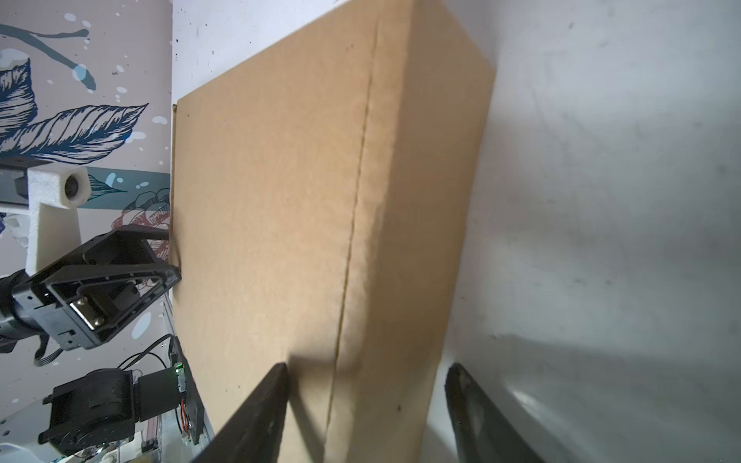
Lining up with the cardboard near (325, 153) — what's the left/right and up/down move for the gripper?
0.5 in left; 2.8 in up
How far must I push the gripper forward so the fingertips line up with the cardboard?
Roughly 0.7 in
